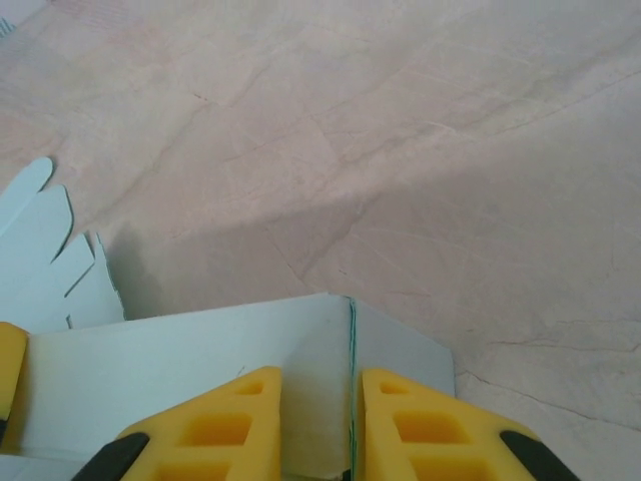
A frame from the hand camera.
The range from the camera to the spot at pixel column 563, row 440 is 5.7 inches.
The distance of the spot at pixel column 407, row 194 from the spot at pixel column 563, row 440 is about 4.8 inches.
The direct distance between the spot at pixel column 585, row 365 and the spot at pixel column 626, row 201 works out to 2.6 inches.
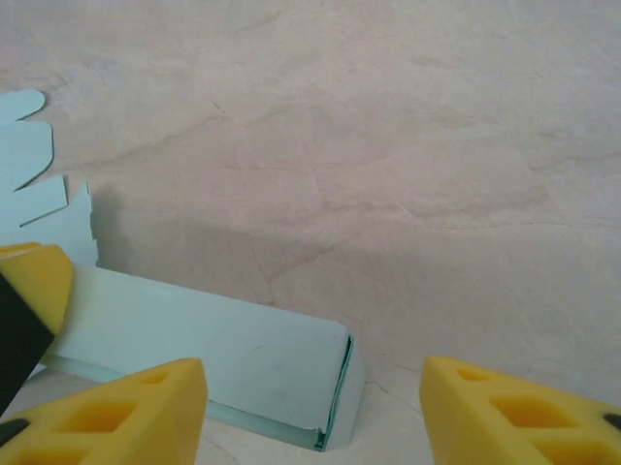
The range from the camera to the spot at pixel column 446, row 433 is 3.0 inches.
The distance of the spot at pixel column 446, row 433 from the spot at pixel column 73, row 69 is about 19.9 inches.
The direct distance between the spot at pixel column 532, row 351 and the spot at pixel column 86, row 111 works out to 17.2 inches.
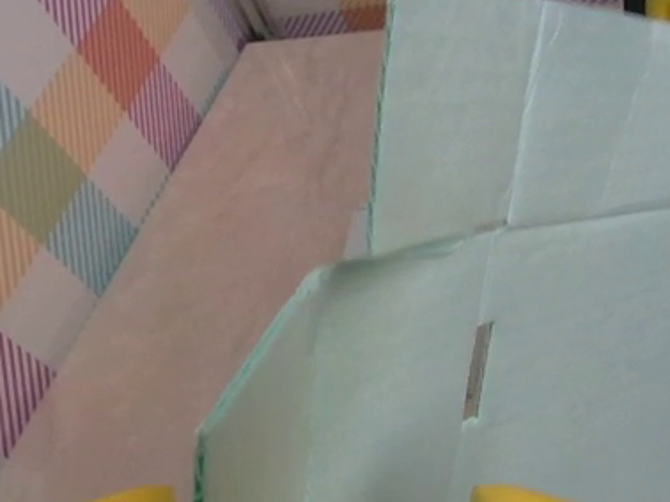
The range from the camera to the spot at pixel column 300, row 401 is 3.8 inches.
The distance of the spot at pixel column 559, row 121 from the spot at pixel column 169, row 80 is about 28.6 inches.
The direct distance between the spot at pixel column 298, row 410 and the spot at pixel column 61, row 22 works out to 26.0 inches.
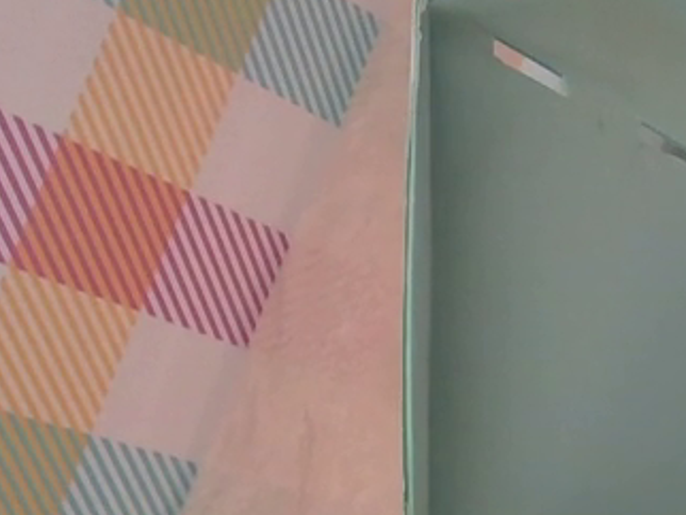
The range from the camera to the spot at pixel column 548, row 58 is 6.6 inches.
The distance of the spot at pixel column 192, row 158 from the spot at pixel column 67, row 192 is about 3.3 inches.
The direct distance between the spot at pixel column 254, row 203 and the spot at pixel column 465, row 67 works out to 17.9 inches.
